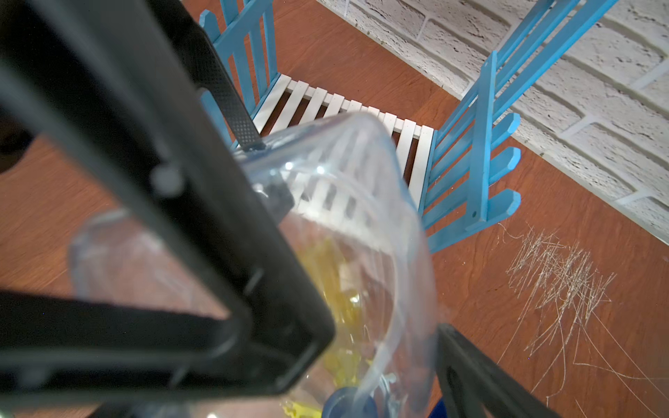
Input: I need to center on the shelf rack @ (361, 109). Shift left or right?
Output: right
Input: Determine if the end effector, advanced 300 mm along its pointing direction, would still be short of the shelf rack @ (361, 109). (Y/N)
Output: Y
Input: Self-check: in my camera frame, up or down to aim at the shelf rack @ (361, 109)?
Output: up
